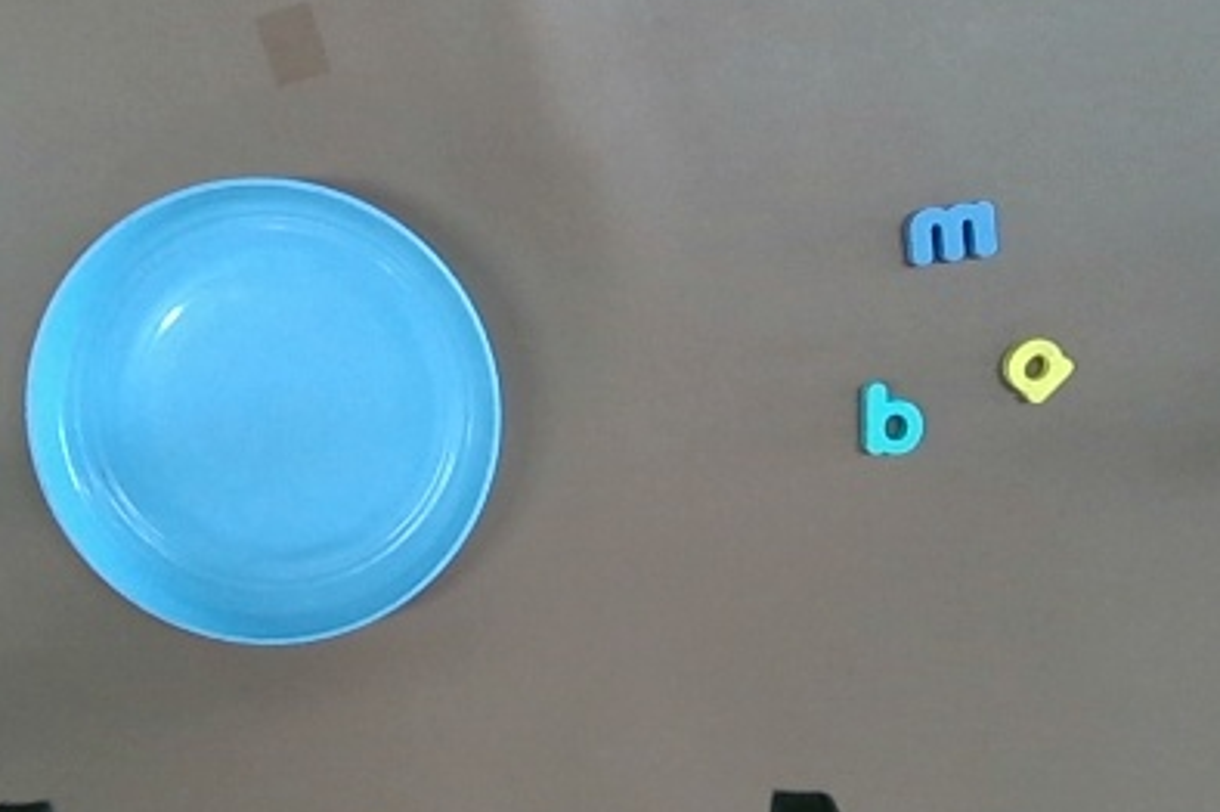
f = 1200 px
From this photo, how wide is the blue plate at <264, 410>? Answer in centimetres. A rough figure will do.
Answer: That'd be about 20 cm.
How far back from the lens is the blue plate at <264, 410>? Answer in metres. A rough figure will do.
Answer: Somewhere near 0.52 m.
